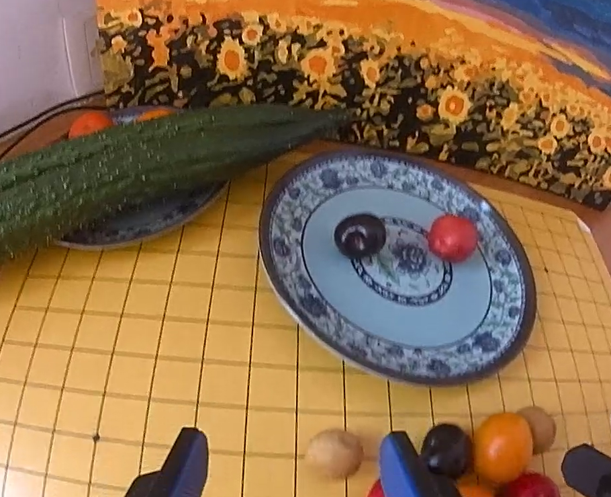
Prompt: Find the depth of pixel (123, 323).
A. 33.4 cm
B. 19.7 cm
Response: B

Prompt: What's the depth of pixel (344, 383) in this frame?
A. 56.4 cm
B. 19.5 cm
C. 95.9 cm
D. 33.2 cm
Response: B

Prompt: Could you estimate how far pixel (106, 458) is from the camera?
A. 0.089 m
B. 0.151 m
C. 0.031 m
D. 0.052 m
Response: B

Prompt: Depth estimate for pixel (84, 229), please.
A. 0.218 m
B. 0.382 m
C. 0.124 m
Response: A

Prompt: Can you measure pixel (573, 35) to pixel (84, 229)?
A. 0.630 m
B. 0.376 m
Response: B

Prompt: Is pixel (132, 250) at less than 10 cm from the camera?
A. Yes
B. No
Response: B

